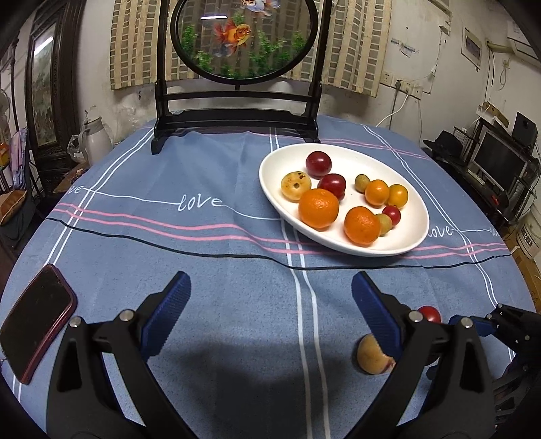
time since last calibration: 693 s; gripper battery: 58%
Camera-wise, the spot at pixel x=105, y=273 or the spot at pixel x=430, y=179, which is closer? the spot at pixel x=105, y=273
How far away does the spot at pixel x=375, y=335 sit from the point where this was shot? 8 cm
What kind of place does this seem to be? It looks like an indoor room with a cloth-covered table in the middle.
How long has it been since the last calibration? 693 seconds
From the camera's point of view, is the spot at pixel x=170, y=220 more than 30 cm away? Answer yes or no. no
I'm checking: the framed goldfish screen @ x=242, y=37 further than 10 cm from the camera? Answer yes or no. yes
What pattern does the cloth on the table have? It is blue with thin white, pink and dark lines running across it.
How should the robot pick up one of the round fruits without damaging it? Grip it gently around its sides and lift slowly so it isn't squashed.
